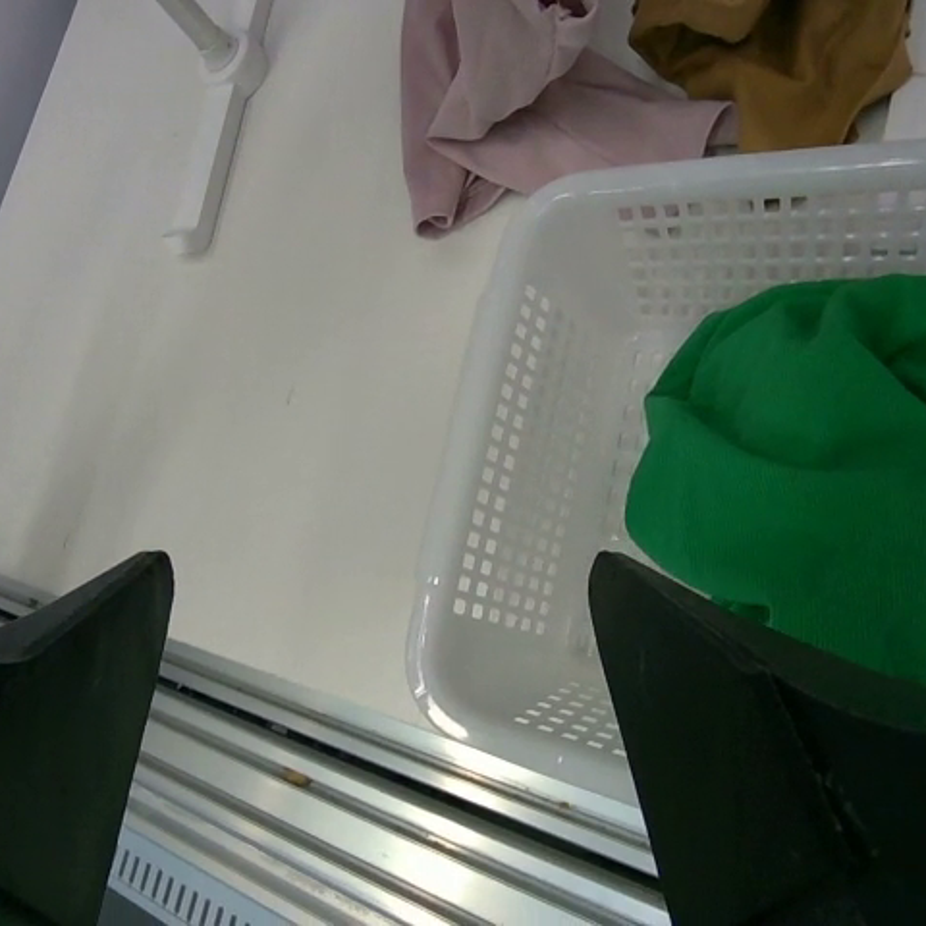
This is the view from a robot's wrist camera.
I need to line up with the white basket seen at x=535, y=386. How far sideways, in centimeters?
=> That's 7.5 cm right.
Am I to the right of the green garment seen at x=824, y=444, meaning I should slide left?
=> No
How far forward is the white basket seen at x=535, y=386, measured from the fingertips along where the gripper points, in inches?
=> Estimated 7.5 in.
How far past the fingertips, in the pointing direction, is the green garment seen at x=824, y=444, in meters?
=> About 0.099 m along the axis.
